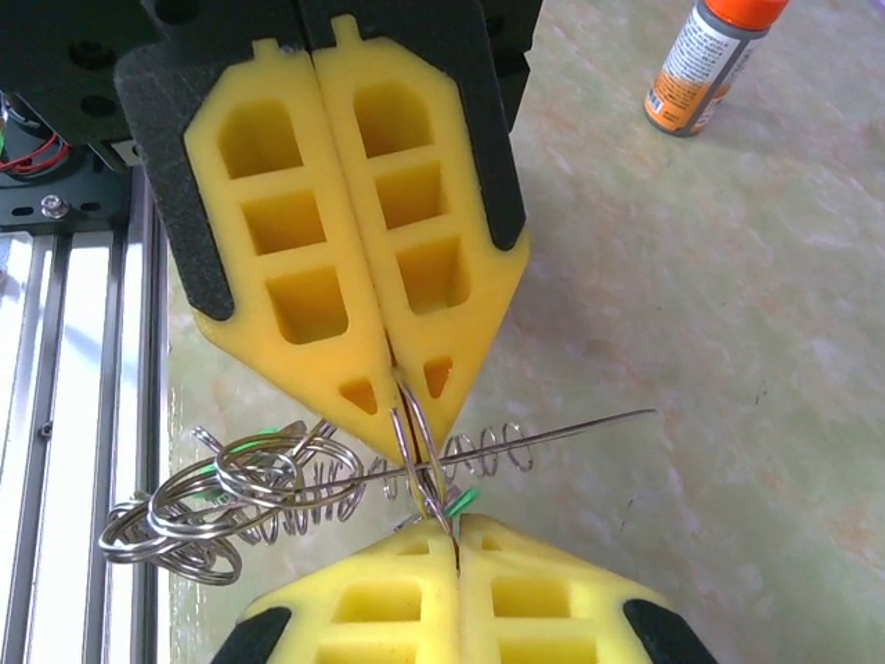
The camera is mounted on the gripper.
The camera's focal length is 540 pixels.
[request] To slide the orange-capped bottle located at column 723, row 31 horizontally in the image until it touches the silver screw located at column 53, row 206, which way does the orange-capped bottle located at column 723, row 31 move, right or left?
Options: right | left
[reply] left
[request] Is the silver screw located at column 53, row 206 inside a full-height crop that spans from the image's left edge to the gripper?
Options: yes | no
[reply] yes
